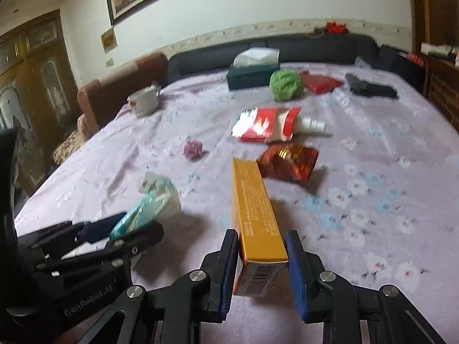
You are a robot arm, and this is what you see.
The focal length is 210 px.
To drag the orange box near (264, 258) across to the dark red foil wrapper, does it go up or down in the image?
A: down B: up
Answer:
B
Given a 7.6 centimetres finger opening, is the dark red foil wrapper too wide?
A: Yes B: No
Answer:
B
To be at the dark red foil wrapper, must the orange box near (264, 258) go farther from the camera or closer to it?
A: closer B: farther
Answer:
B
